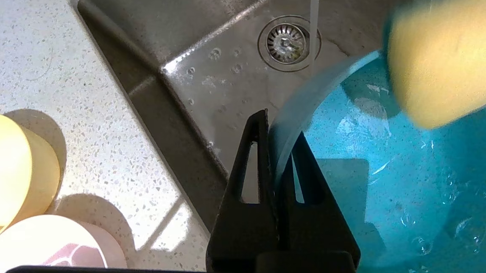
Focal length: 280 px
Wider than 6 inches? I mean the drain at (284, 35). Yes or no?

No.

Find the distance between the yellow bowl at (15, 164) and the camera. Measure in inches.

10.7 inches.

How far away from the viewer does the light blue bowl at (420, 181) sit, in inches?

5.7 inches.

